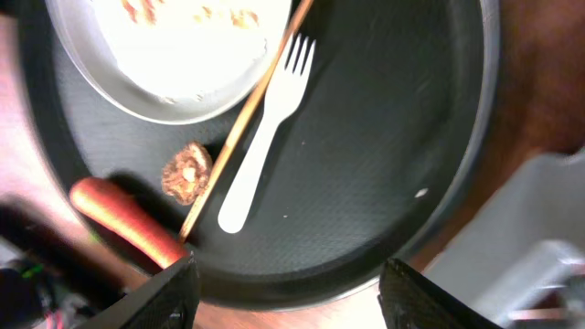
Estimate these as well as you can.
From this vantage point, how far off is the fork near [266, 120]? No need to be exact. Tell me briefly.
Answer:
Somewhere near 22 cm.
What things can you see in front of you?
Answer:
I can see a round black tray or pan, a white dish, a fork, a thin brown stick, a small brown lump, a red object and a blurry grey object.
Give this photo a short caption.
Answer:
Fork and dish on a round black tray
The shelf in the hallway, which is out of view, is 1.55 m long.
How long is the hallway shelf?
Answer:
The hallway shelf is 1.55 m long.
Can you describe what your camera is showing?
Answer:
A round black tray or pan holds a white dish, a pale fork, a thin brown stick, a small brown lump and a red object, with my dark gripper fingers at the bottom edge.
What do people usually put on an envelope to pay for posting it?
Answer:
A postage stamp
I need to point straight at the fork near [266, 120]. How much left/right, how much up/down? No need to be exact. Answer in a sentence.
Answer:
That's 2 cm left and 1 cm up.
